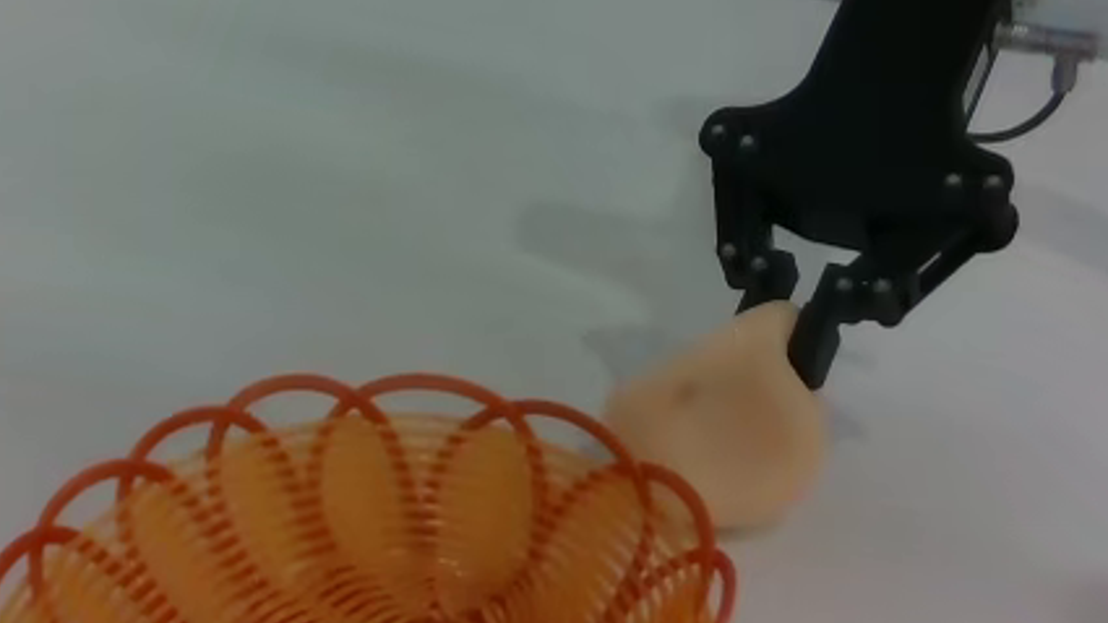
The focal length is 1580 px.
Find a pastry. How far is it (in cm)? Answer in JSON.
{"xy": [720, 423], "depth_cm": 43.7}
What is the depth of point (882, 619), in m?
0.42
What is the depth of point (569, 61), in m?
0.77
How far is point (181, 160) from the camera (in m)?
0.61
